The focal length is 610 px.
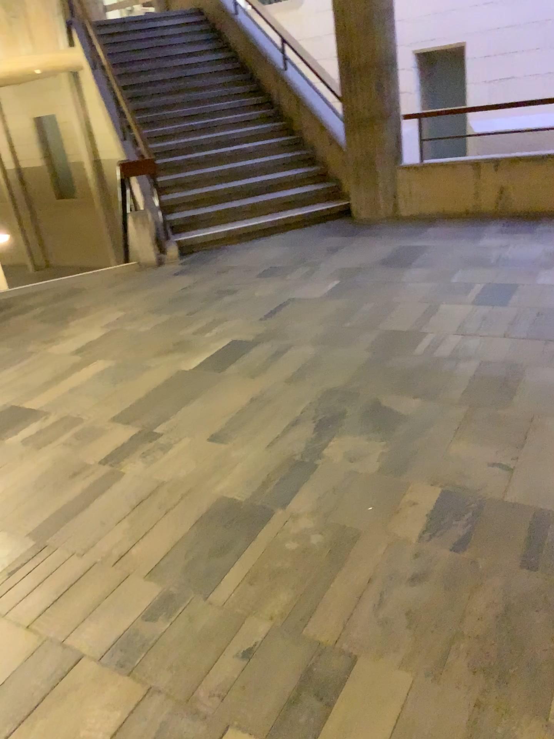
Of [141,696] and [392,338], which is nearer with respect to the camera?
[141,696]

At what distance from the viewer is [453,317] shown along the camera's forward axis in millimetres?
3613

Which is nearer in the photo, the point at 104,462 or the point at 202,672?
the point at 202,672

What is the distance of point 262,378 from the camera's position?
3.24 metres

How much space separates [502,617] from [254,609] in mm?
693

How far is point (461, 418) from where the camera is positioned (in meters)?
2.60

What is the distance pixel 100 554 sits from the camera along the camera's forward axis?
6.99ft

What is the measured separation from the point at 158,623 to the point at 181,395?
4.97 feet

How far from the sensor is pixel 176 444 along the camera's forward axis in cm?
275

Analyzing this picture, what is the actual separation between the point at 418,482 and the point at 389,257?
2.96m

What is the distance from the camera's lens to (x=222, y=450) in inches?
104

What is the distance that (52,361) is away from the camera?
393cm

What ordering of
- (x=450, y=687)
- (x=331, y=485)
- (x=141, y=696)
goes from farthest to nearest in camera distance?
(x=331, y=485), (x=141, y=696), (x=450, y=687)

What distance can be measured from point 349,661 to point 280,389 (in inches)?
64.1

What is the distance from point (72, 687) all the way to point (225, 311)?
9.53 ft

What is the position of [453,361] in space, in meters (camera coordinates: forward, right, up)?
(3.11, 0.90, 0.00)

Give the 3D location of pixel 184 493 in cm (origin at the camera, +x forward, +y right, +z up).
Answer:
(240, -36, -52)

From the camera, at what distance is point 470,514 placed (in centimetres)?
204

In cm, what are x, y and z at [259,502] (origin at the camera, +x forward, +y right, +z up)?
(227, -6, -52)

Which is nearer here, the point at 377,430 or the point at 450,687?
the point at 450,687

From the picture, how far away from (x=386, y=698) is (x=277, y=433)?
1.35 m

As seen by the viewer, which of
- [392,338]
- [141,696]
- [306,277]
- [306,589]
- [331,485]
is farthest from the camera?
[306,277]

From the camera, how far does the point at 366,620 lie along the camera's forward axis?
1709 millimetres
